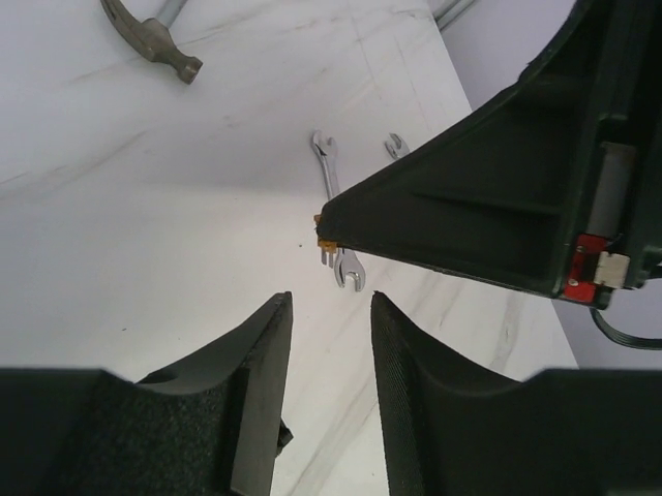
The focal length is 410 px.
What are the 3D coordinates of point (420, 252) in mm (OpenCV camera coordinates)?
(31, 1, 139)

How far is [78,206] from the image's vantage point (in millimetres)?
232

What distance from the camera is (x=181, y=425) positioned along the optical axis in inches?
1.95

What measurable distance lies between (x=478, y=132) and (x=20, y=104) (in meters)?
0.251

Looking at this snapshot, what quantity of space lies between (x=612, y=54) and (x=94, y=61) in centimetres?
29.2

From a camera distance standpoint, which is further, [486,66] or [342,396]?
[486,66]

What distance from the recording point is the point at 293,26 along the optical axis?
1.402 ft

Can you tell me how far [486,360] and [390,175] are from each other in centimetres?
37.1

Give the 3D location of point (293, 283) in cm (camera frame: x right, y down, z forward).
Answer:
(-2.9, 2.6, 31.3)

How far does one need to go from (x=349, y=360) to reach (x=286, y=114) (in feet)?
0.743

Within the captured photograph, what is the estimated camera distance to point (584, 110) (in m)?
0.120

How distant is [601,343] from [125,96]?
0.694 meters

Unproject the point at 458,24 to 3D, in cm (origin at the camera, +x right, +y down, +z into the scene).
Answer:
(23.8, -42.1, 74.8)

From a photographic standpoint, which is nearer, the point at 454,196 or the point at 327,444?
the point at 454,196

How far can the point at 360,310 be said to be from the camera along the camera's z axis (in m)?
0.349

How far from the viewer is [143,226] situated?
252mm

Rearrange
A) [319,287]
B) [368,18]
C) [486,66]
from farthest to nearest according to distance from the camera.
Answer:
[486,66] > [368,18] > [319,287]

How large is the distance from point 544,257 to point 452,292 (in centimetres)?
33.7

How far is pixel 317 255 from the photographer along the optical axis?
0.339 metres

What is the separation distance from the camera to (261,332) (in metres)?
0.099

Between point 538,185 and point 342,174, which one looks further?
point 342,174

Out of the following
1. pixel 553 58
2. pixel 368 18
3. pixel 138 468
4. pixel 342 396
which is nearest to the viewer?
pixel 138 468

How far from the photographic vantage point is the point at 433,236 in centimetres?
13.9
